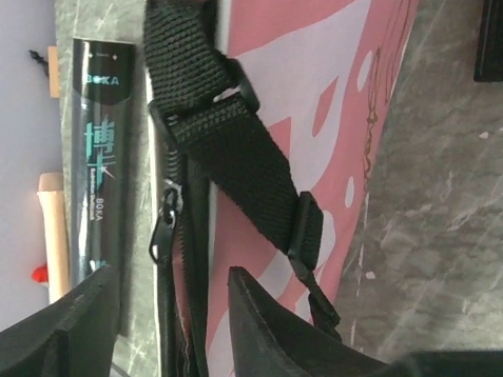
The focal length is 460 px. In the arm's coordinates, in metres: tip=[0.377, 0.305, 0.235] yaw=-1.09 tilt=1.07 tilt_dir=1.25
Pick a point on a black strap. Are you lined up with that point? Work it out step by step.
Black strap: pixel (204, 105)
Going straight down, the gripper lands at: (461, 203)
Error right in the picture: about 0.028 m (measured parallel to the ground, though from here the point appears left of the landing spot)
Error up in the picture: about 0.051 m
Picture right, in the arm's axes = (cos(yaw), sin(yaw)) = (cos(-1.09), sin(-1.09)) = (0.462, -0.887)
Picture up, in the arm's axes = (-sin(yaw), cos(yaw)) = (0.887, 0.462)
Move = error right * picture right + error up * picture up = 0.028 * (0.462, -0.887) + 0.051 * (0.887, 0.462) = (0.058, -0.001) m
Goal = tip + move = (0.377, 0.305) + (0.058, -0.001) = (0.435, 0.304) m
Length of the move = sqrt(0.058^2 + (-0.001)^2) = 0.058 m
Lined up (within 0.02 m)? 0.058 >= 0.02, so no
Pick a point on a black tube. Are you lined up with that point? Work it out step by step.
Black tube: pixel (100, 58)
Going straight down, the gripper lands at: (461, 203)
Error right in the picture: about -0.340 m
Error up in the picture: about 0.118 m
Picture right, in the arm's axes = (cos(yaw), sin(yaw)) = (cos(-1.09), sin(-1.09)) = (0.462, -0.887)
Picture up, in the arm's axes = (-sin(yaw), cos(yaw)) = (0.887, 0.462)
Move = error right * picture right + error up * picture up = -0.340 * (0.462, -0.887) + 0.118 * (0.887, 0.462) = (-0.052, 0.356) m
Goal = tip + move = (0.377, 0.305) + (-0.052, 0.356) = (0.325, 0.661) m
Length of the move = sqrt((-0.052)^2 + 0.356^2) = 0.360 m
Lined up (within 0.02 m)? 0.360 >= 0.02, so no
